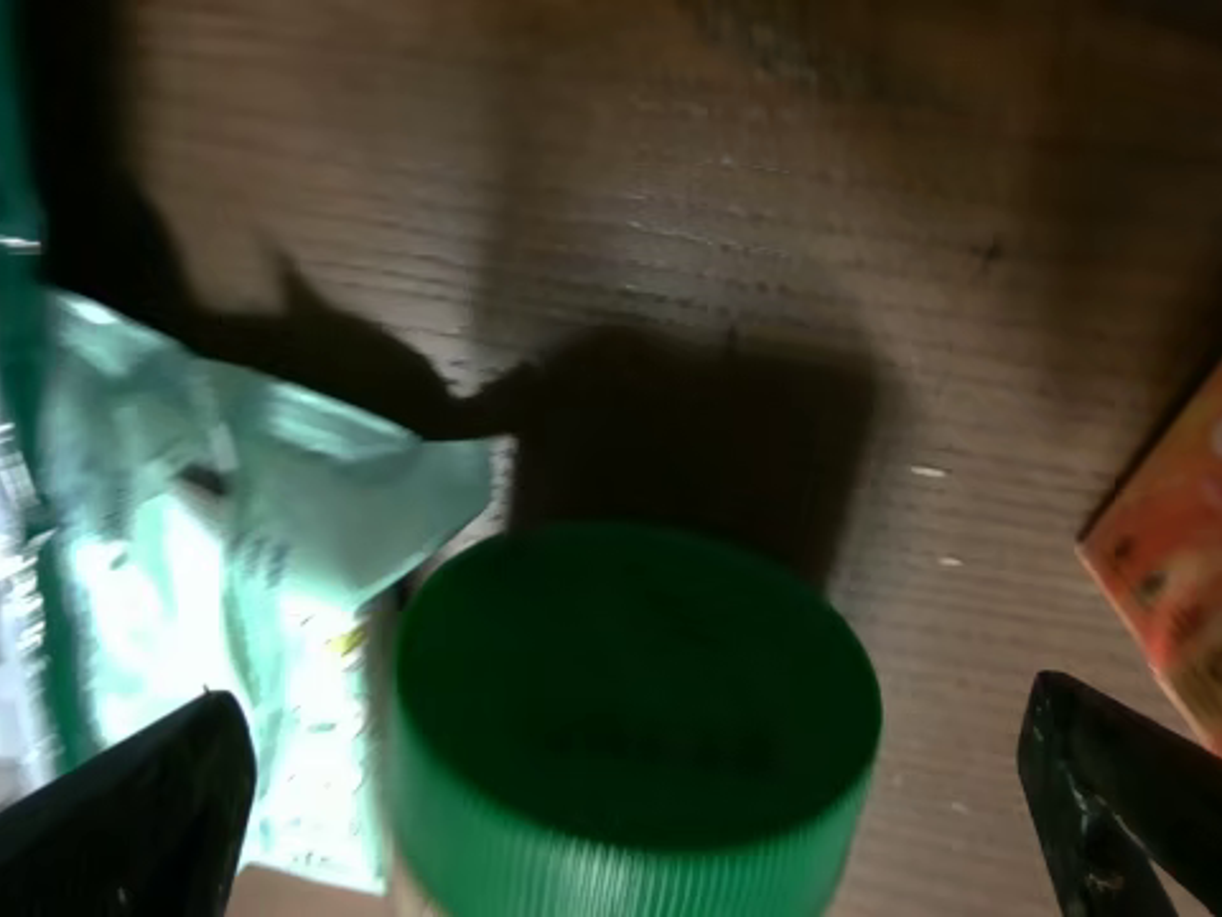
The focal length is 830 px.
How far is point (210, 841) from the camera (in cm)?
8.8
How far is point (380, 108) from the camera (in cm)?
11.7
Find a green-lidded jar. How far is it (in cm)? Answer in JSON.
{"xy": [635, 722], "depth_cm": 9.8}
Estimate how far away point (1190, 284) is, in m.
0.11
